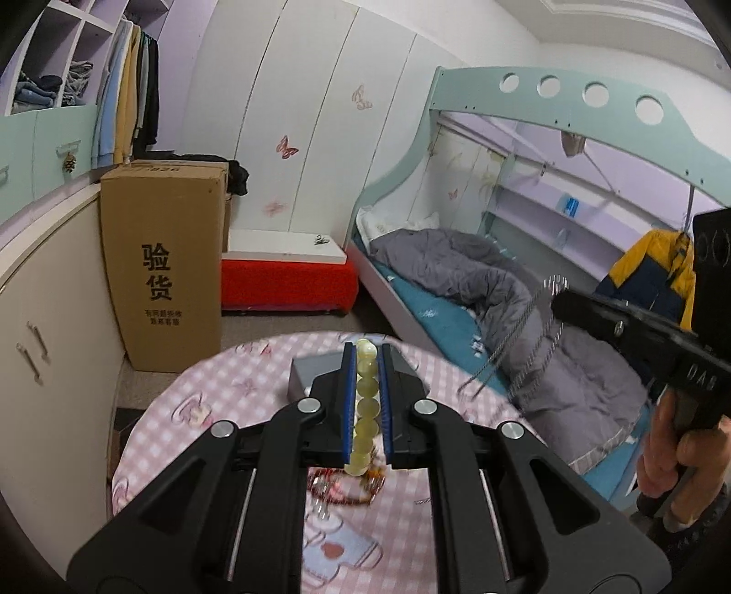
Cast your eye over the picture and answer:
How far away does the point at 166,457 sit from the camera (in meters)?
0.193

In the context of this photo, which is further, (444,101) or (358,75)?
(444,101)

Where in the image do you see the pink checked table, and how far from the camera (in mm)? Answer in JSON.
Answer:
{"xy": [214, 389], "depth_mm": 295}

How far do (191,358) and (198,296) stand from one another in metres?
0.309

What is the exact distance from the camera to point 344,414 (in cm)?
7.6

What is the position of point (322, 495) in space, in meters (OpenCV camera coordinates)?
(-0.046, 0.217, 0.224)

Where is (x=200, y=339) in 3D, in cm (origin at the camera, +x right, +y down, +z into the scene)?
(-66.0, 22.5, 95.9)

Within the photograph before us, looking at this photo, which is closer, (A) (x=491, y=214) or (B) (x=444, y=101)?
(B) (x=444, y=101)

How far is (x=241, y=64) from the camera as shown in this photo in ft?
3.261

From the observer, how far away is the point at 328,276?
1.472 meters

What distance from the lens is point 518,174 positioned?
6.206ft

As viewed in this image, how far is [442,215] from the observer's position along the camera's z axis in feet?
6.520

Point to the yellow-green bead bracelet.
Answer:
[365,402]

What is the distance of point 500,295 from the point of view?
1123mm

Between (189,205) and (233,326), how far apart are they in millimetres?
797

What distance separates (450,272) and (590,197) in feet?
3.930

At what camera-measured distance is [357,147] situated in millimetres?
1504

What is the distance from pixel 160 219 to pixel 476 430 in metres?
0.926
